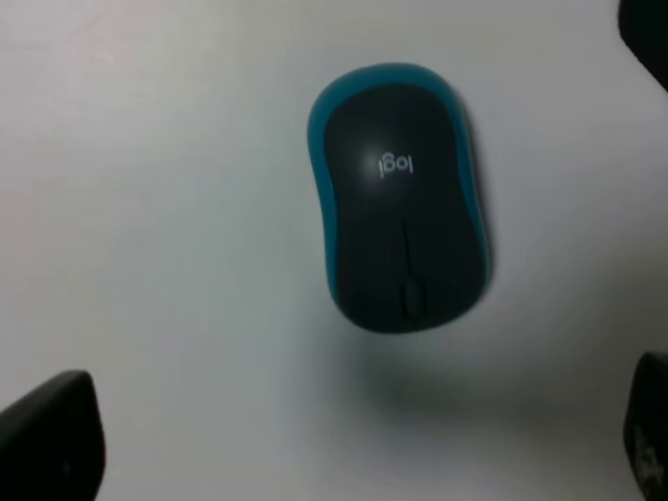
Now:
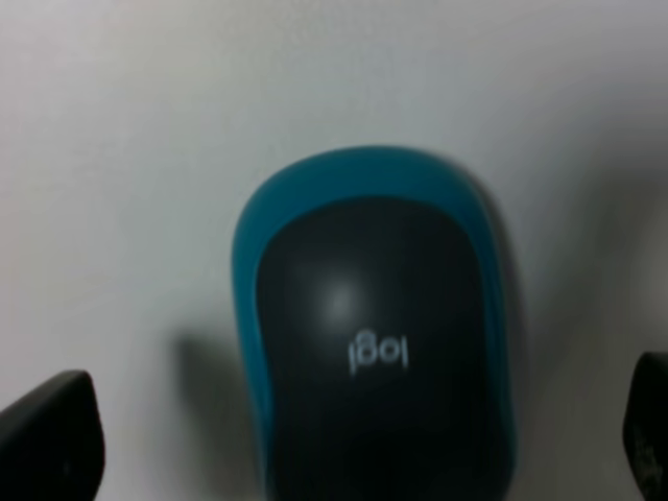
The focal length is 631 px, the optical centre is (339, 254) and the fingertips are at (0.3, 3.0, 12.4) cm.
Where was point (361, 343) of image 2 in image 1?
[385, 159]
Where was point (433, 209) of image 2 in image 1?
[421, 89]
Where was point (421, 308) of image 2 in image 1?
[418, 140]
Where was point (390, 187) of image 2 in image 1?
[395, 79]
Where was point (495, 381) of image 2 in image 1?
[466, 191]
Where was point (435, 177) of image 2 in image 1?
[421, 74]
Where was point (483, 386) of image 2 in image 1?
[458, 191]
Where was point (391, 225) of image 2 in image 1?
[397, 97]
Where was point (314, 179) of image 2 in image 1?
[351, 80]
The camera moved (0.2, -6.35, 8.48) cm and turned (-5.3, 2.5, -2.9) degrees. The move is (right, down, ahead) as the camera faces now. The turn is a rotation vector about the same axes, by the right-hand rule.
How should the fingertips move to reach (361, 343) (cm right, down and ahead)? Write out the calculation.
In image 1: (385, 159)
Lens distortion: small
Without the rotation = (385, 159) rotated by (5.3, -2.5, 2.9) degrees = (364, 100)
Disparity in y = 100 - 343 = -243 px
Pixels from centre = 100 - 254 = -154 px
Depth = (focal length * move down - pixels from centre * move ahead) / disparity = (631 * (-6.35) - (-154) * 8.48) / (-243) = (-4006.85 - (-1305.92)) / (-243) = -2700.93 / (-243) = 11.1 cm
Right of the camera = (x - centre x) * depth / focal length = (361 - 339) * 11.1 / 631 = 0.4 cm
Down from the camera = (y - centre y) * depth / focal length = (343 - 254) * 11.1 / 631 = 1.6 cm
Offset = (right, down, depth) - fingertips = (0.4, 1.6, 11.1) - (0.3, 3.0, 12.4) = (0.1, -1.4, -1.3) cm
Would the fingertips close on that exact spot? no
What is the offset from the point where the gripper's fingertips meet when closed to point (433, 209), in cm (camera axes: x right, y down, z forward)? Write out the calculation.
In image 1: (421, 89)
Lens distortion: small
Without the rotation = (421, 89) rotated by (5.3, -2.5, 2.9) degrees = (405, 30)
Disparity in y = 30 - 209 = -179 px
Pixels from centre = 30 - 254 = -224 px
Depth = (focal length * move down - pixels from centre * move ahead) / disparity = (631 * (-6.35) - (-224) * 8.48) / (-179) = (-4006.85 - (-1899.52)) / (-179) = -2107.33 / (-179) = 11.8 cm
Right of the camera = (x - centre x) * depth / focal length = (433 - 339) * 11.8 / 631 = 1.8 cm
Down from the camera = (y - centre y) * depth / focal length = (209 - 254) * 11.8 / 631 = -0.8 cm
Offset = (right, down, depth) - fingertips = (1.8, -0.8, 11.8) - (0.3, 3.0, 12.4) = (1.5, -3.8, -0.6) cm
Would the fingertips close on that exact spot? no
